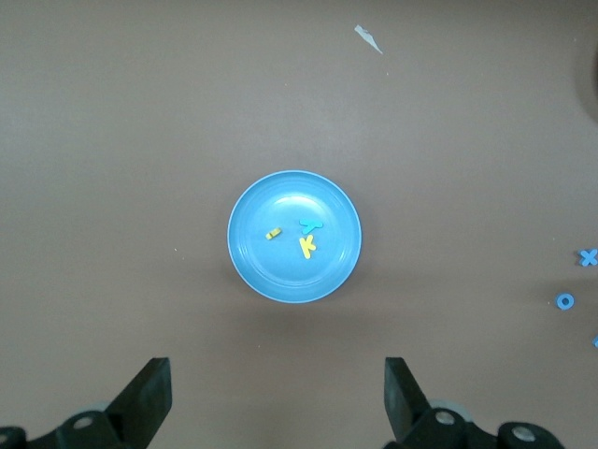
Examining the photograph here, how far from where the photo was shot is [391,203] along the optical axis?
54.7 centimetres

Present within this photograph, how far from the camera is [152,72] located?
0.539 metres

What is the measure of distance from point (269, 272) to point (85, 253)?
0.971 ft

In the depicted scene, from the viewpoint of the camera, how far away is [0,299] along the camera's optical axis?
583mm

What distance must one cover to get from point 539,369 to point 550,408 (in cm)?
6.6

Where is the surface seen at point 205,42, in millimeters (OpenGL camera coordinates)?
(-143, 275, -532)

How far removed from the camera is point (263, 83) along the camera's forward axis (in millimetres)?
536

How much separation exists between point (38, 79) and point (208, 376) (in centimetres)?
52.9

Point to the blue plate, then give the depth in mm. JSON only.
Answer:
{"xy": [279, 271], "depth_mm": 554}

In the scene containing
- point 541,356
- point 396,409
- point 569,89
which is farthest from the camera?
point 541,356

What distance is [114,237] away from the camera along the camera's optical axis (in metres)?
0.566

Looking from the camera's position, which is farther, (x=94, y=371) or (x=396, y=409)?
(x=94, y=371)

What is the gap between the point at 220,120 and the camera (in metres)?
0.543

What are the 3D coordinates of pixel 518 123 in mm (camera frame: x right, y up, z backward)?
(319, 156, -529)

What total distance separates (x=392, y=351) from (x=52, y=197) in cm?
58.7

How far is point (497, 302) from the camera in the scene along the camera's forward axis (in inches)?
21.91

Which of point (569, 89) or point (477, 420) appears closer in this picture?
point (569, 89)

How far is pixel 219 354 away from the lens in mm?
579
